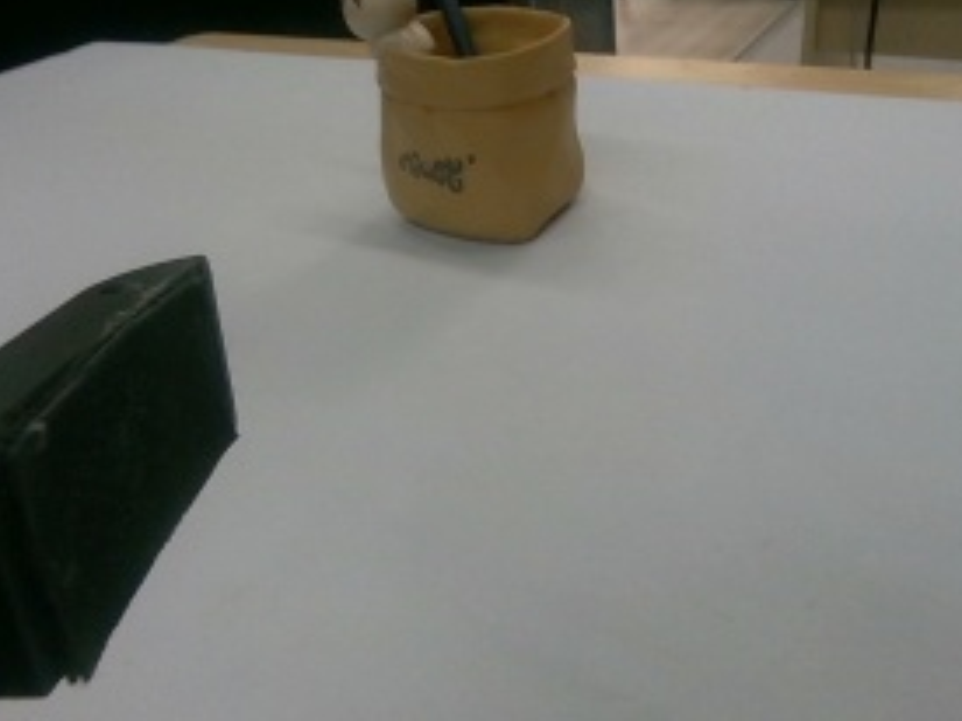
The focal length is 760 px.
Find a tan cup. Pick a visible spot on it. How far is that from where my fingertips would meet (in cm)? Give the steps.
Where the fingertips would meet: at (611, 345), depth: about 11.2 cm
Tan cup: at (484, 152), depth: about 28.7 cm
Forward = object depth - fingertip depth = 28.7 - 11.2 = 17.5 cm
Right of the fingertips: about -3.4 cm
Down from the fingertips: about -6.2 cm
Straight-line distance = sqrt(forward^2 + right^2 + down^2) = sqrt(17.5^2 + (-3.4)^2 + (-6.2)^2) = 18.9 cm
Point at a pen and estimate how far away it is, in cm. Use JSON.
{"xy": [453, 12], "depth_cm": 31.1}
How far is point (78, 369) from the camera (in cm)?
6.5
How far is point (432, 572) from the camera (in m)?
0.183
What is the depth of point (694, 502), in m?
0.191
